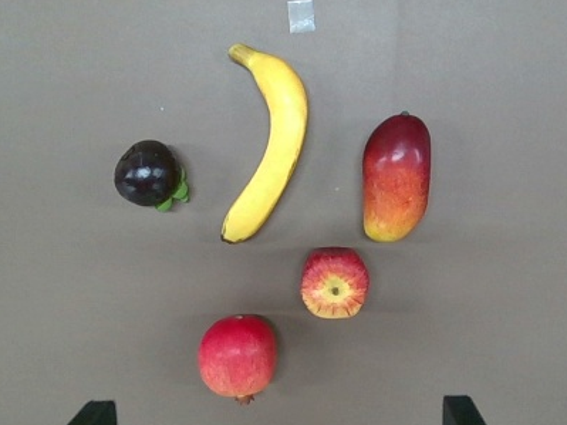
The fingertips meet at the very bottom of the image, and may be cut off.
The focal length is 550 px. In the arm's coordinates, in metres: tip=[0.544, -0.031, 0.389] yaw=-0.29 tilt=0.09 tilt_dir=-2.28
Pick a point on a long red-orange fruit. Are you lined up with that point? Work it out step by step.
Long red-orange fruit: at (397, 149)
Going straight down, the gripper lands at: (322, 198)
Gap right in the picture ≈ 0.069 m
Gap up in the picture ≈ 0.052 m
Picture right, in the arm's axes = (cos(yaw), sin(yaw)) = (cos(-0.29), sin(-0.29)) = (0.958, -0.286)
Picture up, in the arm's axes = (-sin(yaw), cos(yaw)) = (0.286, 0.958)
Move = gap right × picture right + gap up × picture up = 0.069 × (0.958, -0.286) + 0.052 × (0.286, 0.958) = (0.081, 0.030) m
New position = tip + move = (0.544, -0.031) + (0.081, 0.030) = (0.625, -0.001) m
Distance to move = √(0.081² + 0.030²) = 0.086 m
Lined up (within 0.02 m)? 0.086 ≥ 0.02, so no
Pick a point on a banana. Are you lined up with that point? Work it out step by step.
Banana: at (280, 85)
Going straight down, the gripper lands at: (322, 198)
Gap right in the picture ≈ -0.036 m
Gap up in the picture ≈ 0.110 m
Picture right, in the arm's axes = (cos(yaw), sin(yaw)) = (cos(-0.29), sin(-0.29)) = (0.958, -0.286)
Picture up, in the arm's axes = (-sin(yaw), cos(yaw)) = (0.286, 0.958)
Move = gap right × picture right + gap up × picture up = -0.036 × (0.958, -0.286) + 0.110 × (0.286, 0.958) = (-0.003, 0.116) m
New position = tip + move = (0.544, -0.031) + (-0.003, 0.116) = (0.541, 0.085) m
Distance to move = √((-0.003)² + 0.116²) = 0.116 m
Lined up (within 0.02 m)? 0.116 ≥ 0.02, so no
